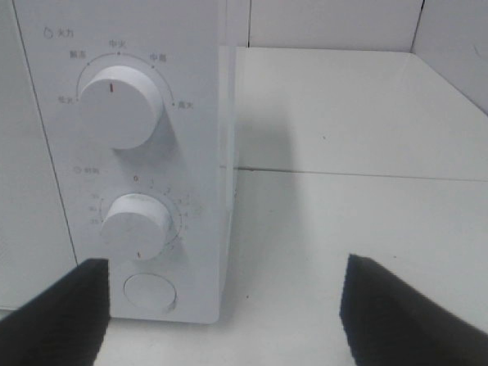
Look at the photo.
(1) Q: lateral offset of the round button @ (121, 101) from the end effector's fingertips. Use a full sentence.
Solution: Taken left-right from the claw, the round button @ (121, 101) is located 0.046 meters left.
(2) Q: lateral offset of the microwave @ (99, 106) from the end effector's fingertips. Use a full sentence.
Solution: Taken left-right from the claw, the microwave @ (99, 106) is located 0.057 meters left.
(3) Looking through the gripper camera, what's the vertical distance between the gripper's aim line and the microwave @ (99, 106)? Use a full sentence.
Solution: In gripper coordinates, the vertical delta from the gripper's pointing axis to the microwave @ (99, 106) is 0.036 meters up.
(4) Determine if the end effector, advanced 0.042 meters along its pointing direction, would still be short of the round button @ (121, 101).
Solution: yes
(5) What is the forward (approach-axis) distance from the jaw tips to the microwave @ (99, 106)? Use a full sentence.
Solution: Only counting the approach direction, the microwave @ (99, 106) is forward of the fingertip plane by 0.089 meters.
